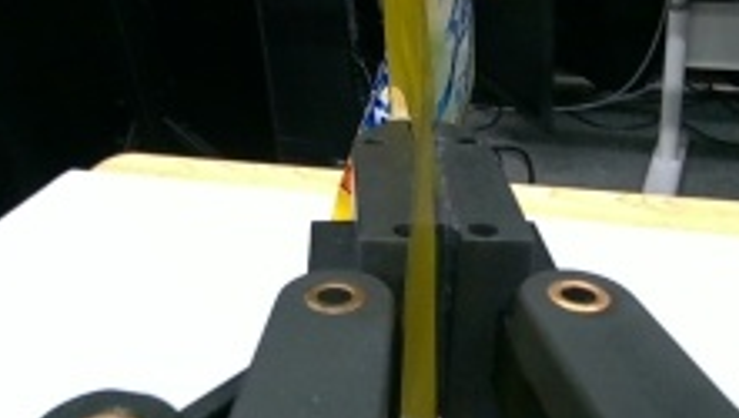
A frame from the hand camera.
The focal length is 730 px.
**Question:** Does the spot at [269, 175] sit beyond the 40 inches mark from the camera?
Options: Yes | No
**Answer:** No

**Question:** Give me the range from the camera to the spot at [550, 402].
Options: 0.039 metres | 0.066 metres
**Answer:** 0.066 metres

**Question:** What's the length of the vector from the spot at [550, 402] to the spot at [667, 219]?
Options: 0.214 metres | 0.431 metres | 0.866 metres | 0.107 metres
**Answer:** 0.431 metres

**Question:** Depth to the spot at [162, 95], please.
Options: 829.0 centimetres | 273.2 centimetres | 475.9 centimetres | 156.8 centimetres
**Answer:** 156.8 centimetres

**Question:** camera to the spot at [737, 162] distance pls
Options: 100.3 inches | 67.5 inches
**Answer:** 67.5 inches

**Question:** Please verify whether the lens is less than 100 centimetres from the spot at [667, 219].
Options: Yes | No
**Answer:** Yes

